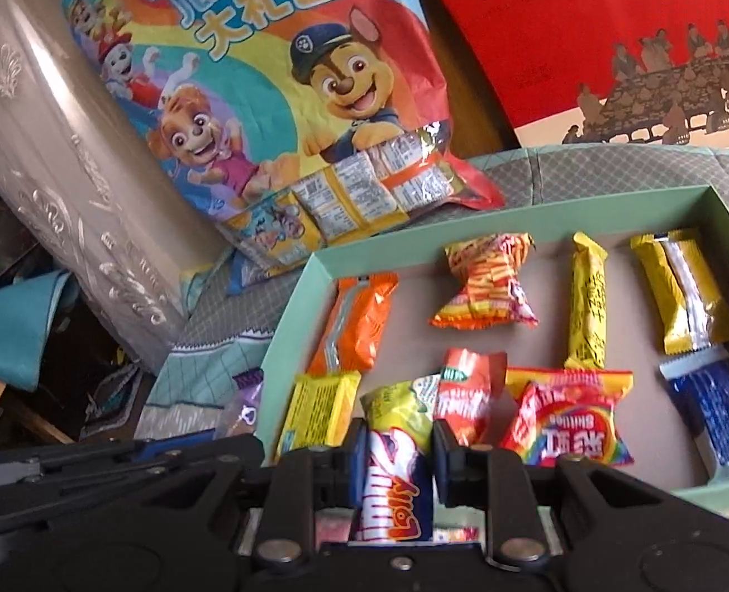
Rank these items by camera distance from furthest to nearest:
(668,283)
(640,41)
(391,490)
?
1. (640,41)
2. (668,283)
3. (391,490)

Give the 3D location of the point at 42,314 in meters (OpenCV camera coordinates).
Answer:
(-0.486, 0.015, 0.485)

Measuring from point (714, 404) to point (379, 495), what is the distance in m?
0.216

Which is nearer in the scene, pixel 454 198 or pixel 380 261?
pixel 380 261

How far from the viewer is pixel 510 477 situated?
0.247ft

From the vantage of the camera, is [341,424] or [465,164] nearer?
[341,424]

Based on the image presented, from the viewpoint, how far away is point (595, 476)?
7.2cm

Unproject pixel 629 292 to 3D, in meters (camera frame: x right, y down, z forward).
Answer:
(0.206, -0.006, 0.278)

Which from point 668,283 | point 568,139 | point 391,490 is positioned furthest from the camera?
point 568,139

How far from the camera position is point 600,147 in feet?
1.296

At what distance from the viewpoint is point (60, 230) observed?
1.694ft

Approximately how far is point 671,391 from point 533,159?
0.320 m

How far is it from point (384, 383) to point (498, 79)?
34.0 cm

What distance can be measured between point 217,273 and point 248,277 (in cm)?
11.2

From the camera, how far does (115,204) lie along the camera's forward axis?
55.1 centimetres

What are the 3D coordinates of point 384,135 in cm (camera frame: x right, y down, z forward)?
(1.8, -16.7, 41.1)

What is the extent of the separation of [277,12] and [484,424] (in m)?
0.426

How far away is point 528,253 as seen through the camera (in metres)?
0.344

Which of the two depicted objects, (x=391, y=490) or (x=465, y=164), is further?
(x=465, y=164)

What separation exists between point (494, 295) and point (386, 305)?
11.6 centimetres

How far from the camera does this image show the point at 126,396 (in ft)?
2.942

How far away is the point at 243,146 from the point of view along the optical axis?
0.454 meters

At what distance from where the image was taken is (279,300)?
47.8 centimetres
